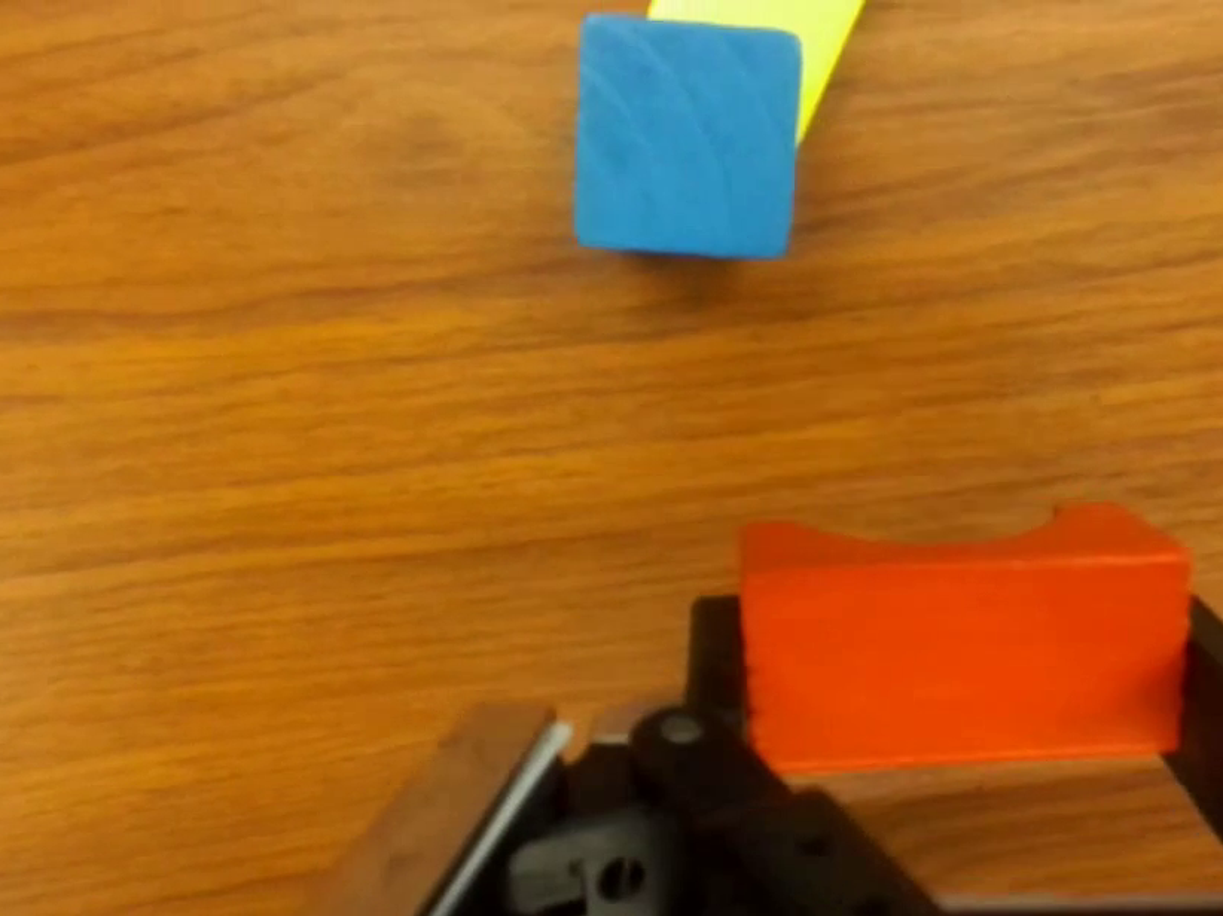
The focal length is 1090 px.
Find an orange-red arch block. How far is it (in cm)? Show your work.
Position in the image: (963, 652)
Edges: (746, 652), (1190, 625)
Size in the image = sqrt((1190 - 746)^2 + (652 - 625)^2) = 445 px
Actual size: about 5.9 cm
Depth = focal length * actual size / size in the image = 1090 * 5.9 / 445 = 14.5 cm
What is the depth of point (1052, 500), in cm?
20.0
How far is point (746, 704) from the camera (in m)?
0.132
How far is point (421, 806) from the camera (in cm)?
10.6
